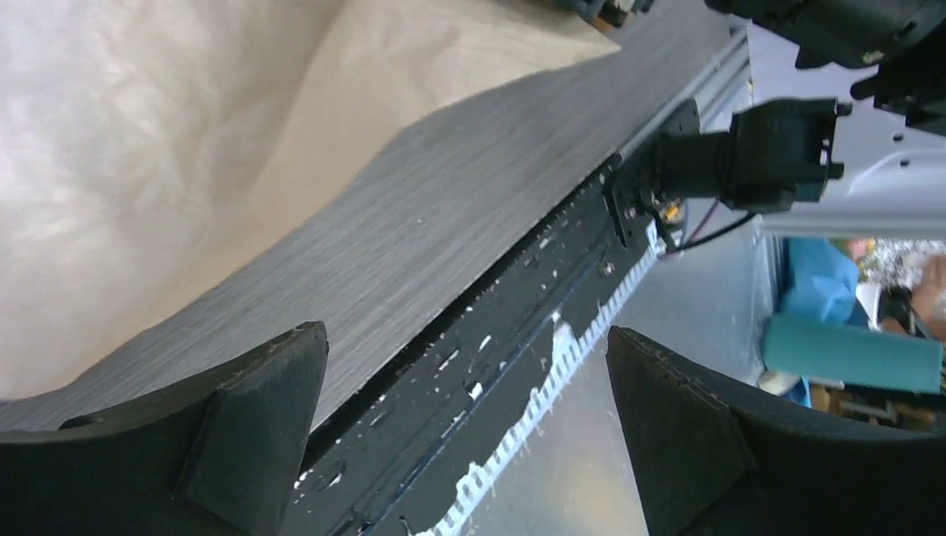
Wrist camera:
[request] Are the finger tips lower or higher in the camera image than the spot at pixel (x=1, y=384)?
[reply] Higher.
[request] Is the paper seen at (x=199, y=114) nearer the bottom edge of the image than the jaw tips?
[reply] No.
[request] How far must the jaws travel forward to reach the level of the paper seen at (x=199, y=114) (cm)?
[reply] 9.5
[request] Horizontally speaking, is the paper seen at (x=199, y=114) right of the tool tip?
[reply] No.
